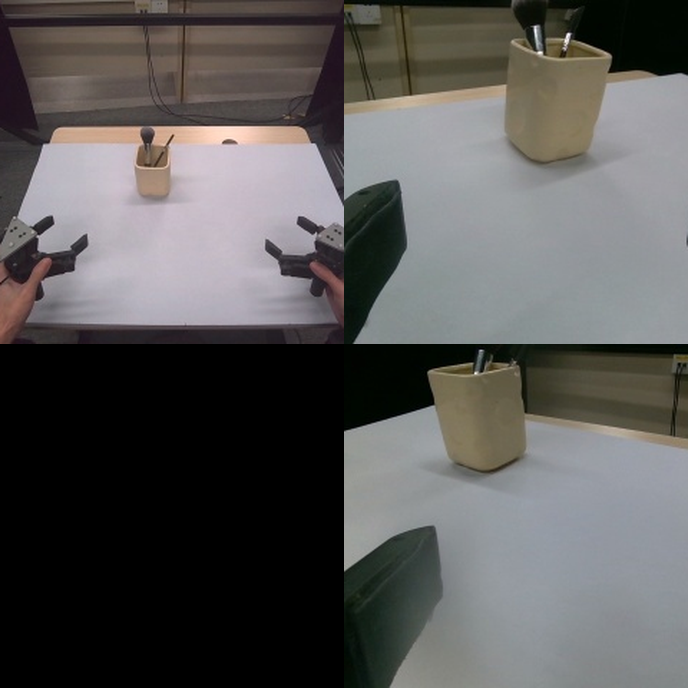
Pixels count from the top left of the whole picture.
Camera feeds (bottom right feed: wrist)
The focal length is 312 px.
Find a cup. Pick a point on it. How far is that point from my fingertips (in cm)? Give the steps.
Where the fingertips would meet: pixel (587, 539), depth ≈ 11.2 cm
Cup: pixel (479, 413), depth ≈ 32.6 cm
Forward = object depth − fingertip depth = 32.6 − 11.2 = 21.4 cm
Right of the fingertips ≈ -9.6 cm
Down from the fingertips ≈ -11.7 cm
Straight-line distance = √(forward² + right² + down²) = √(21.4² + (-9.6)² + (-11.7)²) = 26.2 cm
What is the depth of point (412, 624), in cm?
7.5
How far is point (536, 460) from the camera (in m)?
0.395
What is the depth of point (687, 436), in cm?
144.1
